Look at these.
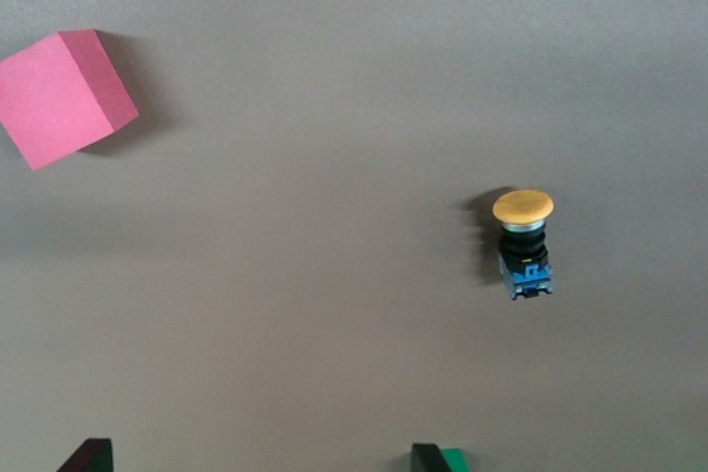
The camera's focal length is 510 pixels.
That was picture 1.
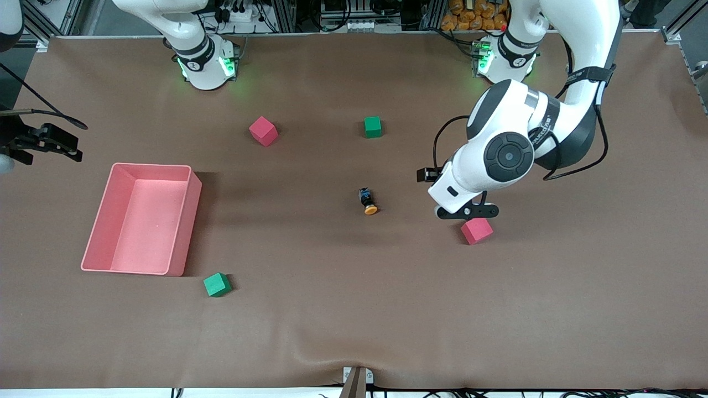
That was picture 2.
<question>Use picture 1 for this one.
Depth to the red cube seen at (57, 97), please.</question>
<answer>29 centimeters</answer>
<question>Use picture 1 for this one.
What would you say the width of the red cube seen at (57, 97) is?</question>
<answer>8 centimeters</answer>
